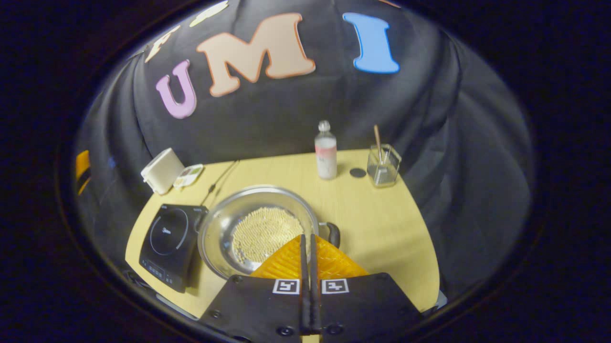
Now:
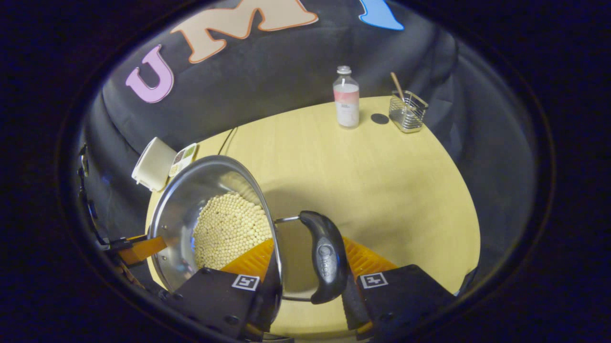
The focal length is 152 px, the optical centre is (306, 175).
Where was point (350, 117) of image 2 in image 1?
[326, 170]
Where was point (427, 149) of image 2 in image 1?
[396, 203]
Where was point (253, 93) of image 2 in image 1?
[256, 135]
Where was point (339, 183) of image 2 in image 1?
[299, 224]
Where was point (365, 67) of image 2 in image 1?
[353, 118]
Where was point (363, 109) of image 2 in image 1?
[344, 162]
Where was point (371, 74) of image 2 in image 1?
[358, 125]
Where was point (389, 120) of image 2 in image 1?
[366, 174]
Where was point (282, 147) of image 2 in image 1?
hidden
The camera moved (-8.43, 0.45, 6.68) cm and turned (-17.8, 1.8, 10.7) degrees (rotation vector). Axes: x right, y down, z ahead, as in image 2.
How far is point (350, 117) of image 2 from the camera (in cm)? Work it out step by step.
Match in image 1: (326, 170)
Lens distortion: too large to triangulate
Estimated depth ≈ 35.6 cm
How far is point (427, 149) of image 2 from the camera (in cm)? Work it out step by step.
Match in image 1: (396, 203)
Lens distortion: too large to triangulate
Estimated depth ≈ 30.8 cm
